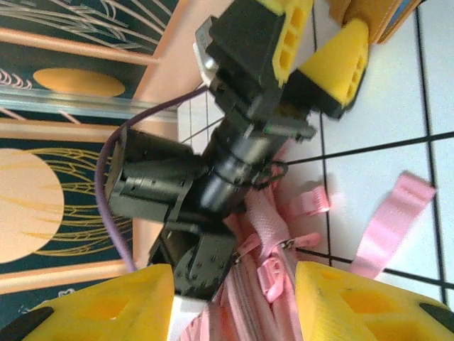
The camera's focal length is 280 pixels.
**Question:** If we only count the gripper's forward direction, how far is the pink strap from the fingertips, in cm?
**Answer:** 11.2

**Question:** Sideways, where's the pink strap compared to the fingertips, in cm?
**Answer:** right: 12.4

